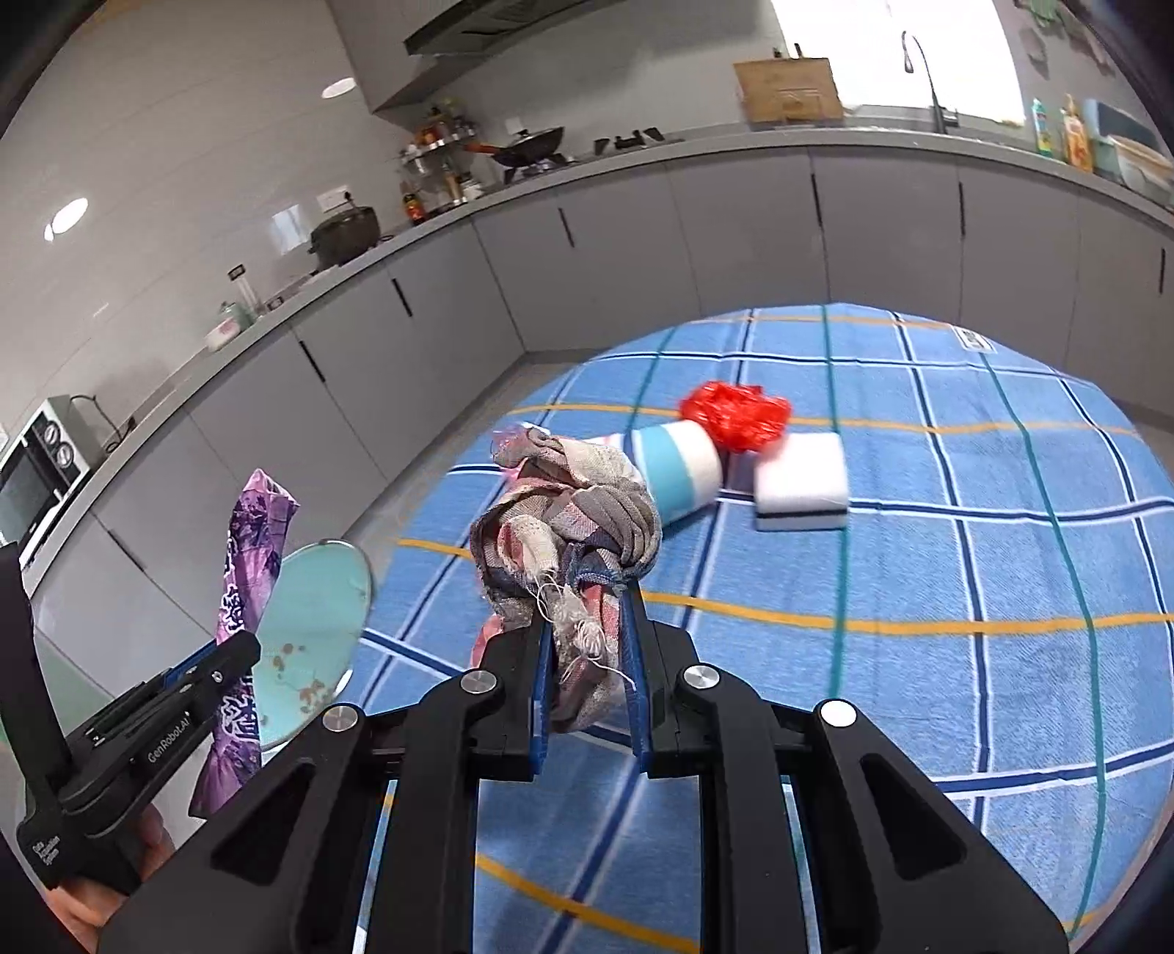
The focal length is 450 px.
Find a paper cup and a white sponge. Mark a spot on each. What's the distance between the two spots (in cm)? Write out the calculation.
Paper cup: at (676, 470), depth ~ 24.1 cm
White sponge: at (800, 481), depth ~ 22.8 cm
Gap in the image plane ~ 6.9 cm
Depth gap = 24.1 - 22.8 = 1.3 cm
Distance = sqrt(gap in the image plane**2 + depth gap**2) = sqrt(6.9**2 + 1.3**2) = 7.0 cm
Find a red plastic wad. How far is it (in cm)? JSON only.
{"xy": [734, 415], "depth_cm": 24.4}
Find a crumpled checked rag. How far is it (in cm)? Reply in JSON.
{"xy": [573, 529], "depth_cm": 11.6}
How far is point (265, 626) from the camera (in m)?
0.378
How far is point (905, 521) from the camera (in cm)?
21.1
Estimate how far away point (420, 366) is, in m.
1.479
